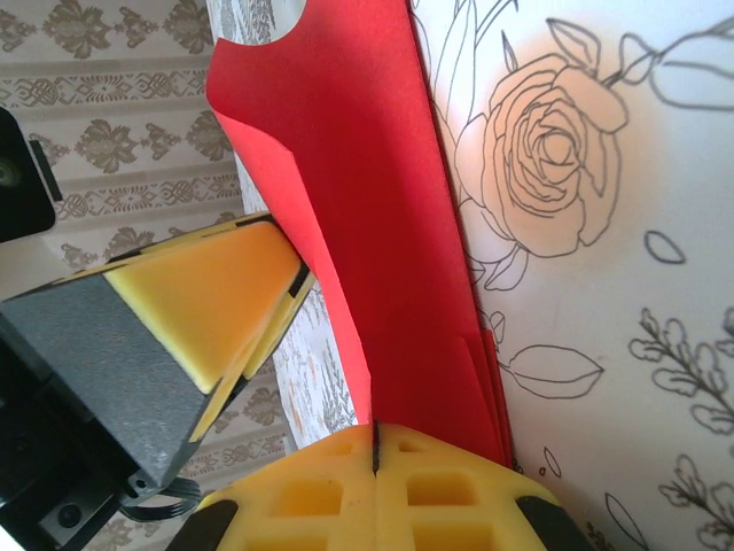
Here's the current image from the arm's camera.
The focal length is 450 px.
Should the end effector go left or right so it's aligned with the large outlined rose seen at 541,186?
Right
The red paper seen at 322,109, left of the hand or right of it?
Left
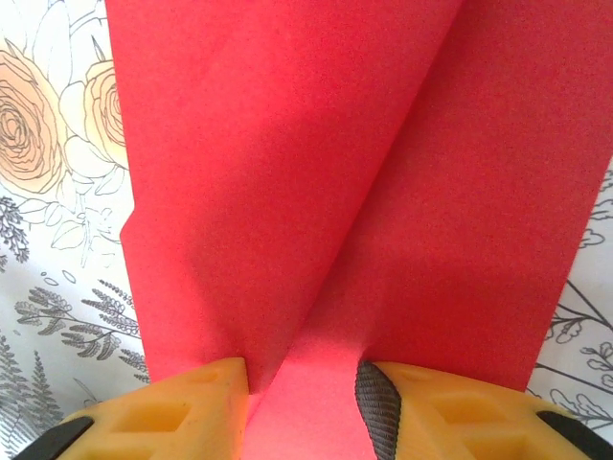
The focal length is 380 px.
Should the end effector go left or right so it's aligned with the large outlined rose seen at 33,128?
Left
